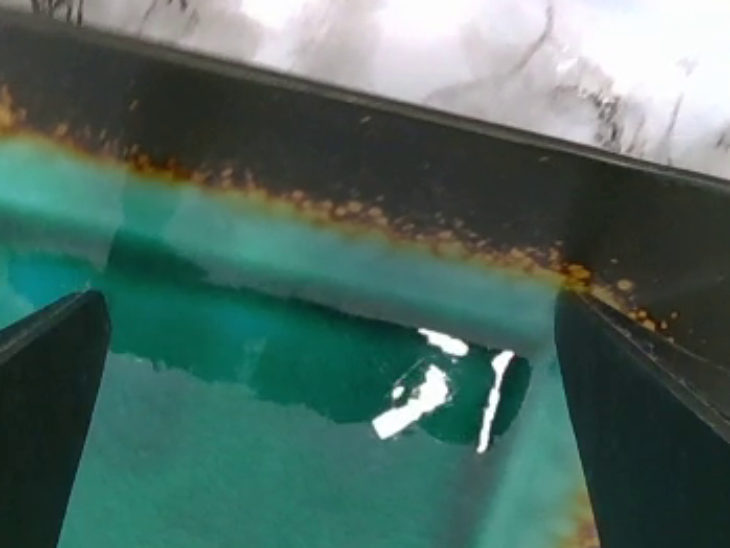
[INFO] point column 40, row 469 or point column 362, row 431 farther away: Point column 362, row 431.
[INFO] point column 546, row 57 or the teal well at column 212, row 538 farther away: The teal well at column 212, row 538.
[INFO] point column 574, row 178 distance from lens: 142 millimetres.
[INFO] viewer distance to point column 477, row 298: 155 millimetres.
